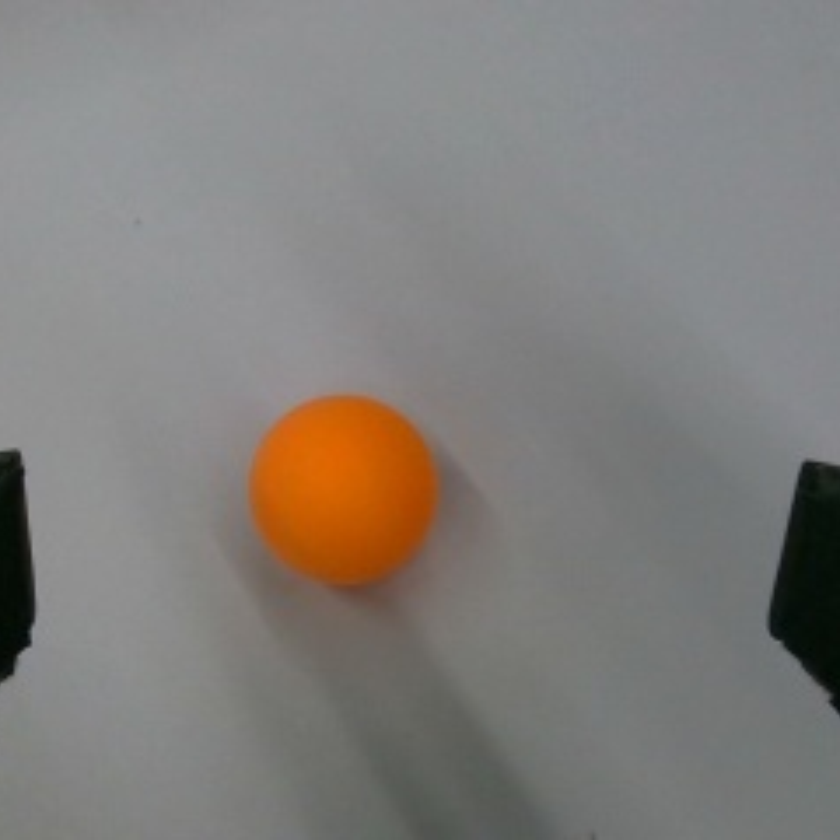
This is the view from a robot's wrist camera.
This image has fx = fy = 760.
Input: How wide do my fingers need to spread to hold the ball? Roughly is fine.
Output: 4 cm
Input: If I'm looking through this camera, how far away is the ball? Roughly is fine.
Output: 15 cm
